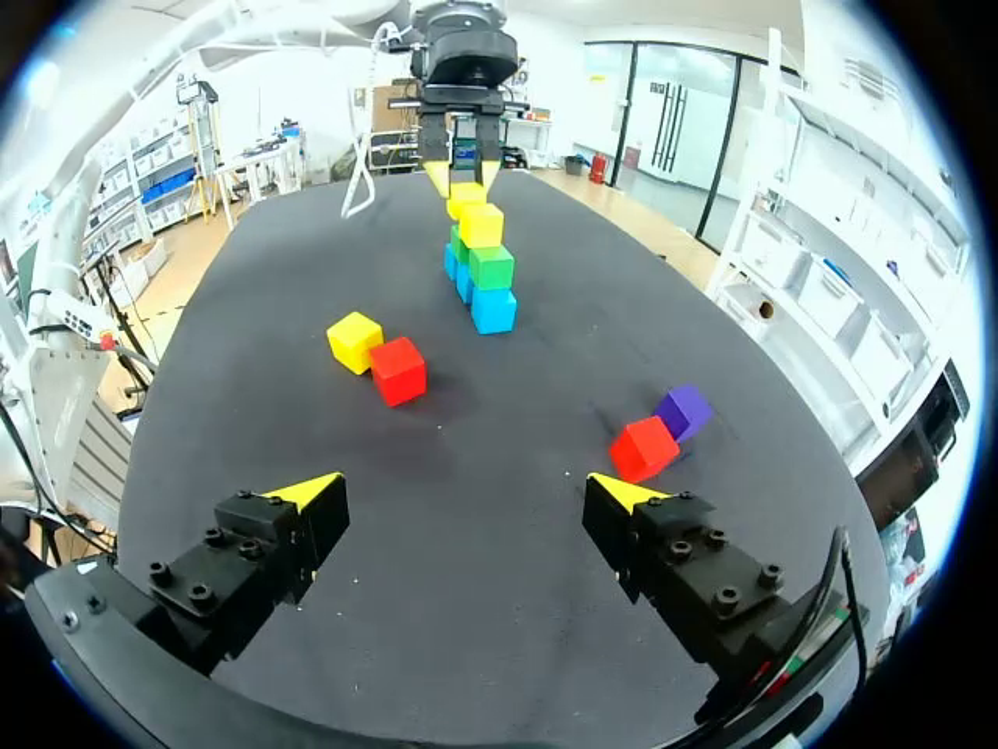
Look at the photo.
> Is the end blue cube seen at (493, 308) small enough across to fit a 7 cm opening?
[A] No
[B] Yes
[B] Yes
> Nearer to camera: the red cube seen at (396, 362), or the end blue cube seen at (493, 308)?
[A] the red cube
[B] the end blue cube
[A] the red cube
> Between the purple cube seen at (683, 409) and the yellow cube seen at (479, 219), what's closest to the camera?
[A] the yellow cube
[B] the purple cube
[B] the purple cube
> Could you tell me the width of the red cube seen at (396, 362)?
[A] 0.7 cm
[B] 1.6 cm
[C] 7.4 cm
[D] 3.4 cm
[D] 3.4 cm
